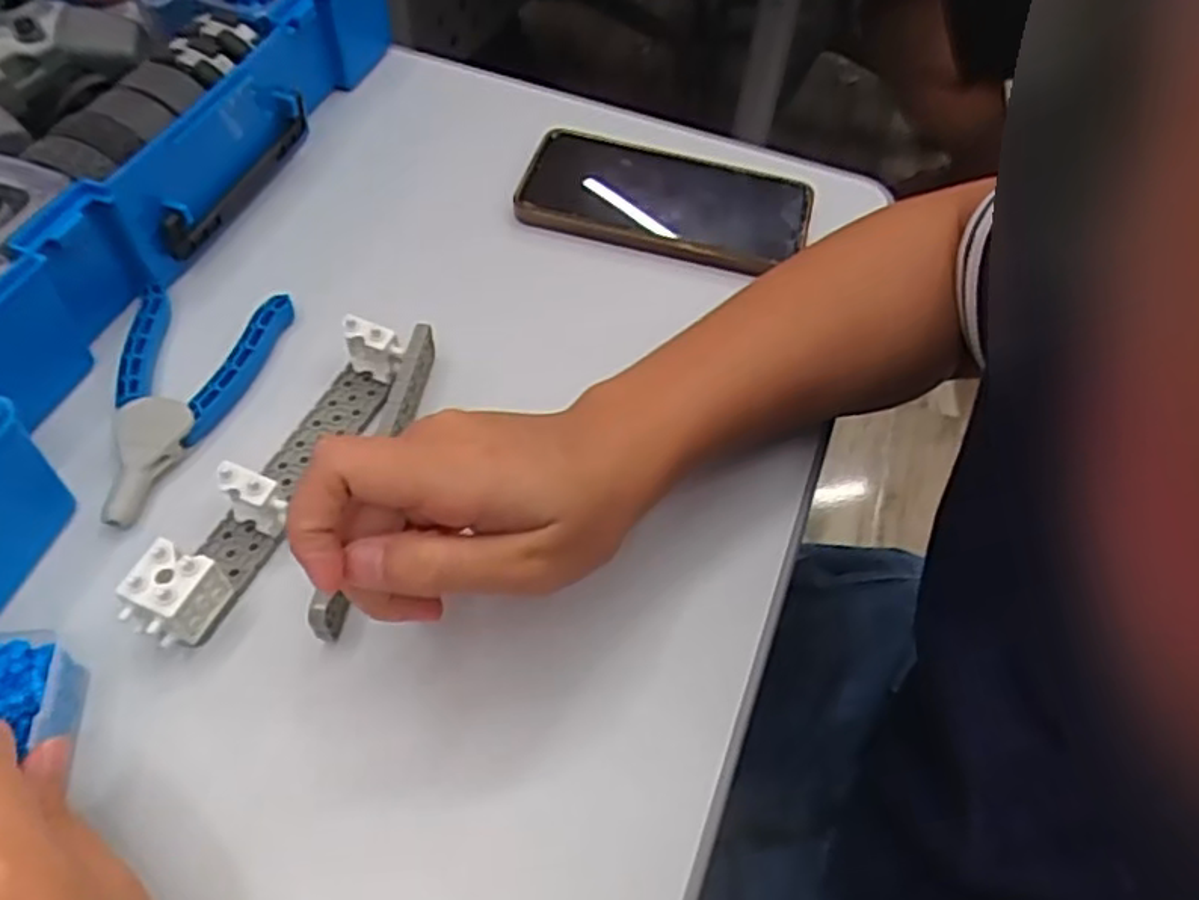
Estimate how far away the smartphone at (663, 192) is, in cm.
47.4
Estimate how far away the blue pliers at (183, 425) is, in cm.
38.2
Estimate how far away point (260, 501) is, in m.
0.34
